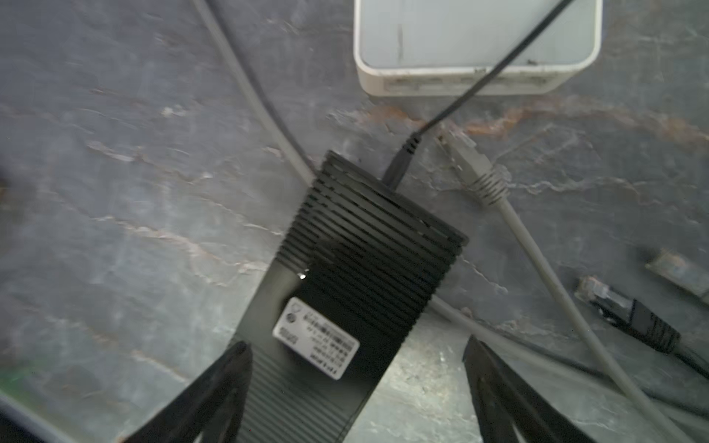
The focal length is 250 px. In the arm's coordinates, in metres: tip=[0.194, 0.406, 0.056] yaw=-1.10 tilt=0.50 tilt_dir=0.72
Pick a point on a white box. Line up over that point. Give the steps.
White box: at (475, 46)
Where the gripper would land: (361, 332)
Gap right in the picture: about 0.051 m
Gap up in the picture: about 0.119 m
Picture right, in the arm's axes = (cos(yaw), sin(yaw)) = (cos(-1.10), sin(-1.10)) = (0.454, -0.891)
Picture up, in the arm's axes = (-sin(yaw), cos(yaw)) = (0.891, 0.454)
Move = gap right * picture right + gap up * picture up = 0.051 * (0.454, -0.891) + 0.119 * (0.891, 0.454) = (0.129, 0.009) m
Target = tip + move = (0.194, 0.406) + (0.129, 0.009) = (0.323, 0.415) m
Distance to move = sqrt(0.129^2 + 0.009^2) = 0.129 m
Lined up already (within 0.02 m)? 0.129 >= 0.02, so no
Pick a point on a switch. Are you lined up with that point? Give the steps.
Switch: at (365, 264)
Where the gripper would land: (361, 332)
Gap right in the picture: about 0.002 m
Gap up in the picture: about 0.029 m
Picture right, in the arm's axes = (cos(yaw), sin(yaw)) = (cos(-1.10), sin(-1.10)) = (0.454, -0.891)
Picture up, in the arm's axes = (-sin(yaw), cos(yaw)) = (0.891, 0.454)
Move = gap right * picture right + gap up * picture up = 0.002 * (0.454, -0.891) + 0.029 * (0.891, 0.454) = (0.027, 0.011) m
Target = tip + move = (0.194, 0.406) + (0.027, 0.011) = (0.221, 0.417) m
Distance to move = sqrt(0.027^2 + 0.011^2) = 0.029 m
Lined up (within 0.02 m)? 0.029 >= 0.02, so no
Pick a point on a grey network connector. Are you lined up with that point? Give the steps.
Grey network connector: at (475, 172)
Where the gripper would land: (361, 332)
Gap right in the picture: about 0.057 m
Gap up in the picture: about 0.070 m
Picture right, in the arm's axes = (cos(yaw), sin(yaw)) = (cos(-1.10), sin(-1.10)) = (0.454, -0.891)
Picture up, in the arm's axes = (-sin(yaw), cos(yaw)) = (0.891, 0.454)
Move = gap right * picture right + gap up * picture up = 0.057 * (0.454, -0.891) + 0.070 * (0.891, 0.454) = (0.088, -0.019) m
Target = tip + move = (0.194, 0.406) + (0.088, -0.019) = (0.282, 0.387) m
Distance to move = sqrt(0.088^2 + (-0.019)^2) = 0.090 m
Lined up (within 0.02 m)? 0.090 >= 0.02, so no
